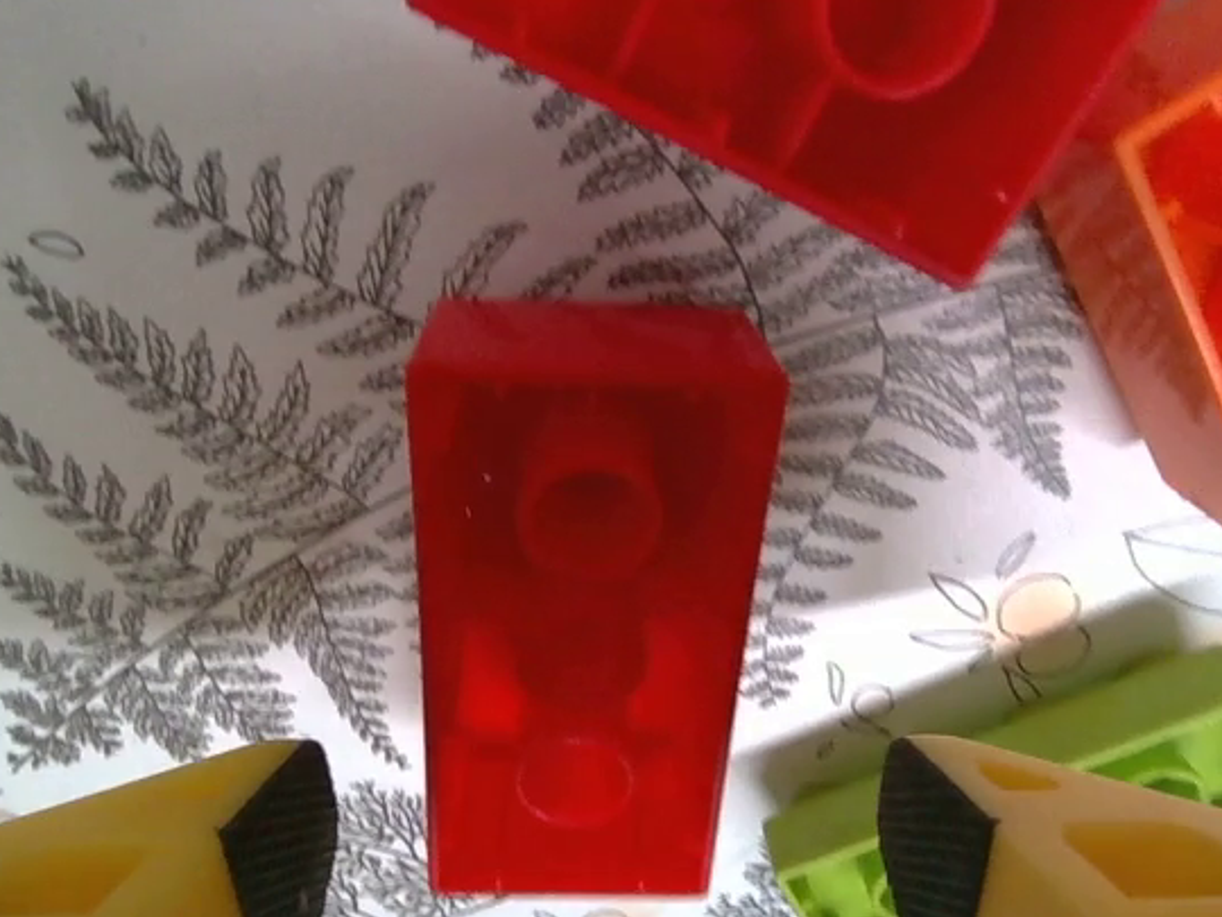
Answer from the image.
[request] To slide the larger red brick near (x=829, y=48) away from the centre of the photo, which side of it should you push on, left or right?
[reply] left
[request] From the camera's spot, on which side of the larger red brick near (x=829, y=48) should I tell someone to look for the small red brick near (x=596, y=592), left or right?
[reply] left
[request] Would the lime green brick near (x=1064, y=734) have to move rightward in the picture to reach its centre?
[reply] no
[request] If a sheet slid horizontally across the camera's lens and covered the small red brick near (x=596, y=592) before the lime green brick near (x=1064, y=734), which side did it come in from, right or left?
[reply] left
[request] If this image loads line by line from the bottom up, which of the small red brick near (x=596, y=592) or the larger red brick near (x=829, y=48) appears on screen first?
[reply] the small red brick
